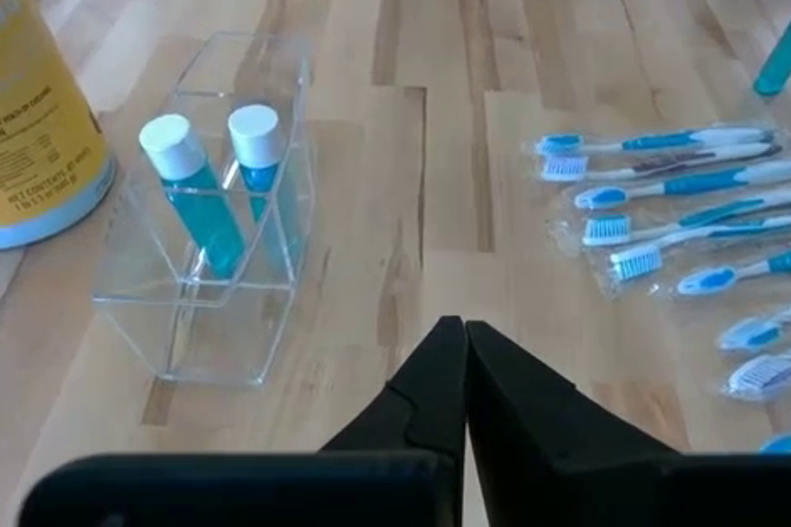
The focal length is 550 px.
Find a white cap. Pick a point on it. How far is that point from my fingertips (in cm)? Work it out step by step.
Where the fingertips would meet: at (465, 342), depth ~ 11.0 cm
White cap: at (172, 146), depth ~ 23.3 cm
Ahead = object depth - fingertip depth = 23.3 - 11.0 = 12.3 cm
Right of the fingertips ~ -11.4 cm
Down from the fingertips ~ -6.2 cm
Straight-line distance = sqrt(ahead**2 + right**2 + down**2) = sqrt(12.3**2 + (-11.4)**2 + (-6.2)**2) = 17.9 cm
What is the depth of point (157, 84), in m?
0.406
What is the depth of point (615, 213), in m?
0.343
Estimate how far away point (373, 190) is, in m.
0.351
